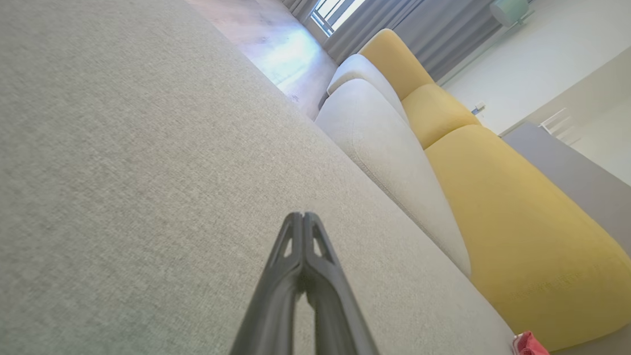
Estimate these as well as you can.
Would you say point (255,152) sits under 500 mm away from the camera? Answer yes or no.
yes
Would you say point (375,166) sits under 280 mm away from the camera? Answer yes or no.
no
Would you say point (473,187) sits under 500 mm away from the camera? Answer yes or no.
no
